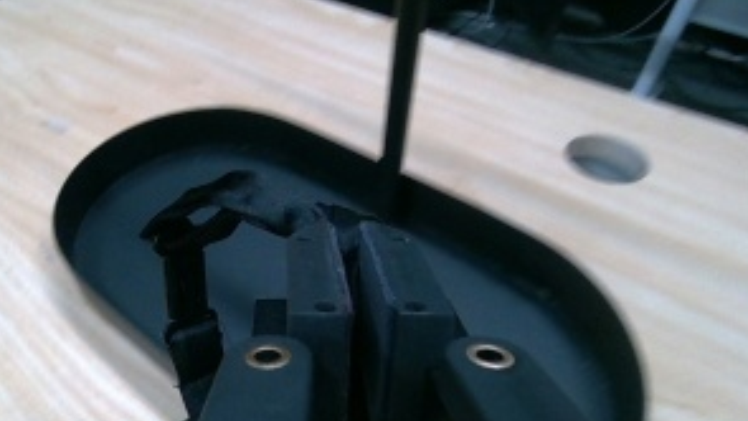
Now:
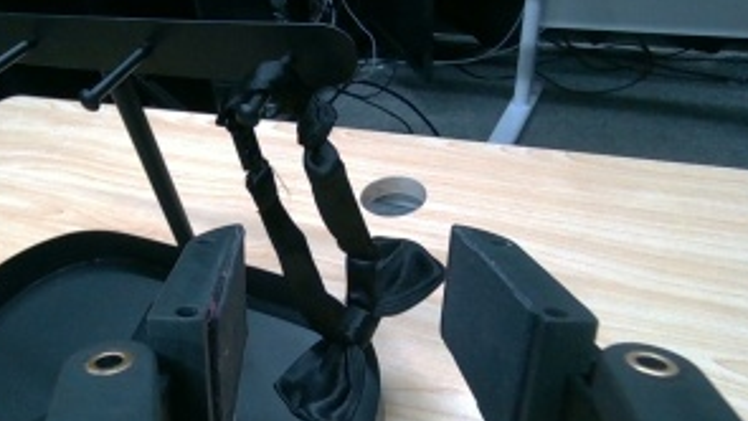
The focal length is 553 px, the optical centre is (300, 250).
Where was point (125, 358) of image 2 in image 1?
on the gripper
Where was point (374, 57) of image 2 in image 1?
[488, 12]
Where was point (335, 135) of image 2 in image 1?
[530, 73]
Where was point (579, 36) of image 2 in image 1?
[722, 42]
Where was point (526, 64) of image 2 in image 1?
[659, 59]
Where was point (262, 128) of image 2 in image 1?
[439, 44]
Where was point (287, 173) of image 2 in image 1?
[473, 102]
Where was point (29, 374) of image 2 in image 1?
[160, 258]
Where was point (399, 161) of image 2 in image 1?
[612, 119]
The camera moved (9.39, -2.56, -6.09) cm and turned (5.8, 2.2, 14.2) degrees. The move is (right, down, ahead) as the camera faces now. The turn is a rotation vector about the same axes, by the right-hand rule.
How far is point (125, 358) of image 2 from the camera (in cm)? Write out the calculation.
In image 1: it moves with the camera, so can't triangulate
Depth by eye ≈ 7.0 cm
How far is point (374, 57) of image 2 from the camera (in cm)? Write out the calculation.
In image 1: (488, 12)
Lens distortion: small
With the camera's turn undone = (488, 12) rotated by (-5.8, -2.2, -14.2) degrees = (404, 44)
Shift in x = 404 - 374 = 30 px
Pixels from centre = 404 - 300 = 104 px
Depth = (focal length · move right - pixels from centre · move ahead) / shift = (553 · 9.39 - 104 · (-6.09)) / 30 = (5192.67 - (-633.36)) / 30 = 5826.03 / 30 = 194.2 cm
